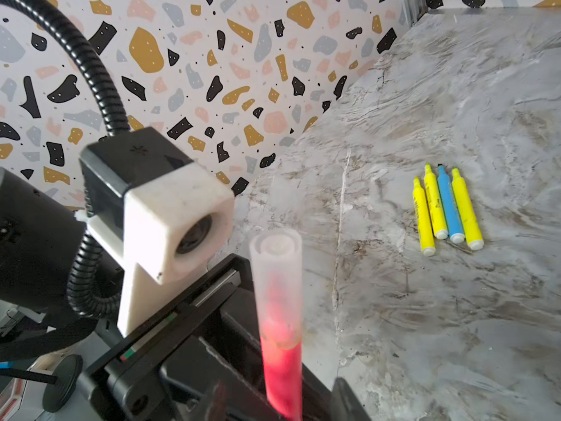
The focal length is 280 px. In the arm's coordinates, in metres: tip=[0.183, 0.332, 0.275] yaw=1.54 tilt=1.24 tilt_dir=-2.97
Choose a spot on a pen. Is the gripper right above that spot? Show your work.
Pen: at (282, 376)
Where the gripper would land: (296, 402)
Error right in the picture ≈ 0.000 m
Error up in the picture ≈ 0.006 m
Picture right, in the arm's axes = (cos(yaw), sin(yaw)) = (cos(1.54), sin(1.54)) = (0.031, 1.000)
Picture up, in the arm's axes = (-sin(yaw), cos(yaw)) = (-1.000, 0.031)
Move = error right × picture right + error up × picture up = 0.000 × (0.031, 1.000) + 0.006 × (-1.000, 0.031) = (-0.006, 0.000) m
Goal = tip + move = (0.183, 0.332) + (-0.006, 0.000) = (0.177, 0.332) m
Distance to move = √((-0.006)² + 0.000²) = 0.006 m
Lined up (within 0.02 m)? 0.006 < 0.02, so yes
